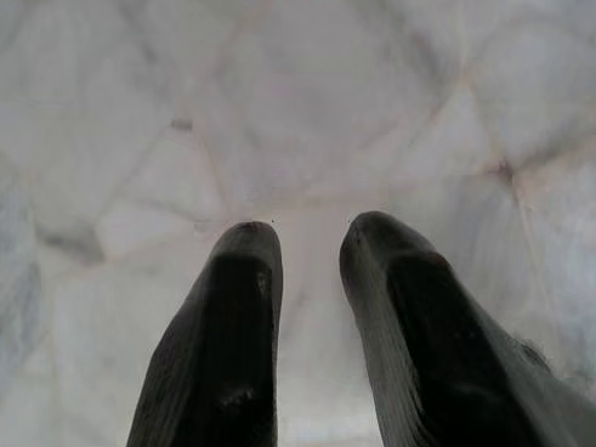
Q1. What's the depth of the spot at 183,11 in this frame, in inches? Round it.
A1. Roughly 32 inches.

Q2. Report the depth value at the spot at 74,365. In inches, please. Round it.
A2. That's 29 inches.

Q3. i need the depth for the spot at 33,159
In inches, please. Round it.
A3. The depth is 31 inches.

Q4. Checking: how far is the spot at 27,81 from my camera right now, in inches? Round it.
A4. Looks like 32 inches.

